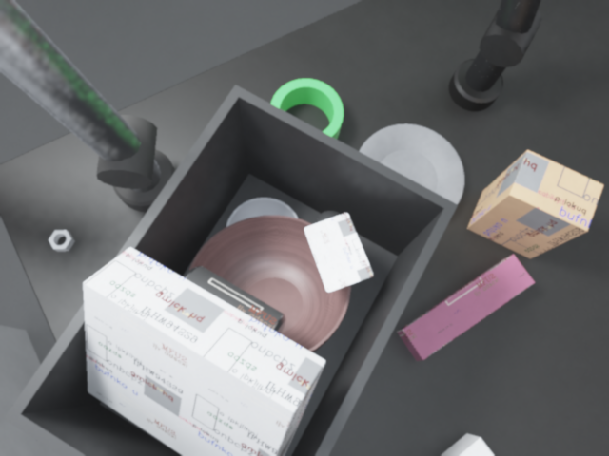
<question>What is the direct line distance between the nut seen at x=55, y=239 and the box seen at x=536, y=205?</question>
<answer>~0.612m</answer>
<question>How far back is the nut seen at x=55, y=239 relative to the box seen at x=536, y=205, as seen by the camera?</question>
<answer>~0.103m</answer>
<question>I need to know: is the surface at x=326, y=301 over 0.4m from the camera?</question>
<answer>yes</answer>
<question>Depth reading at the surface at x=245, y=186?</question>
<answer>~0.764m</answer>
